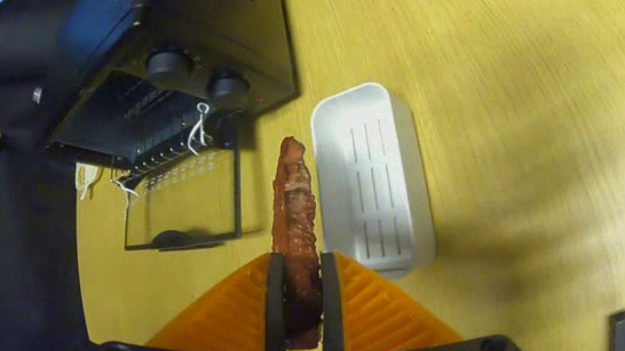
**Depth of the spot at 614,119 from the viewer, in cm?**
About 19.1 centimeters

**How far away does the spot at 37,296 sit from the point where this was shot, in cm?**
About 99.1 centimeters

**What depth would a depth sensor at the camera report for the spot at 393,199, in cm?**
About 26.1 centimeters

**What's the length of the vector from the spot at 37,296 to the spot at 105,314, in cm?**
About 67.0 centimeters

